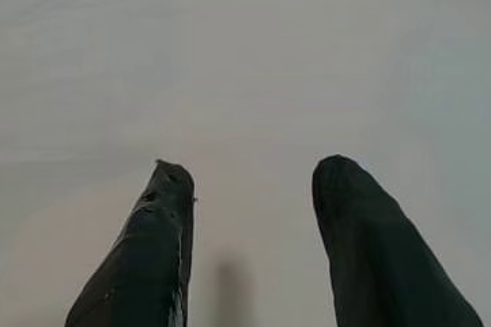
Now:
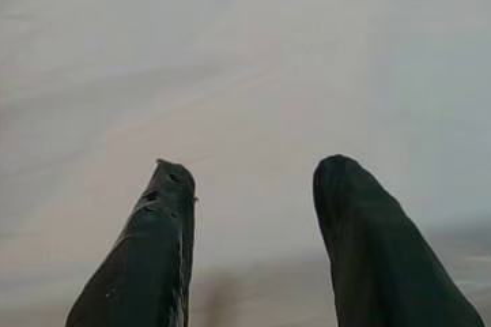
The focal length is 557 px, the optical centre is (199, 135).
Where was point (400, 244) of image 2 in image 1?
on the gripper
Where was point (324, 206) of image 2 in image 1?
on the gripper
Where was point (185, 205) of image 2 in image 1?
on the gripper
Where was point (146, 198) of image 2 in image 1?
on the gripper
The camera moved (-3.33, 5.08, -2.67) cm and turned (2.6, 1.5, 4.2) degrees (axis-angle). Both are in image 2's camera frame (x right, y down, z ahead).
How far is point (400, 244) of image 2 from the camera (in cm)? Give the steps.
Match in image 1: it moves with the camera, so can't triangulate
Estimated depth ≈ 7.7 cm
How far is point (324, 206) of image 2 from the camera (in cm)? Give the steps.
Match in image 1: it moves with the camera, so can't triangulate
Estimated depth ≈ 10.4 cm
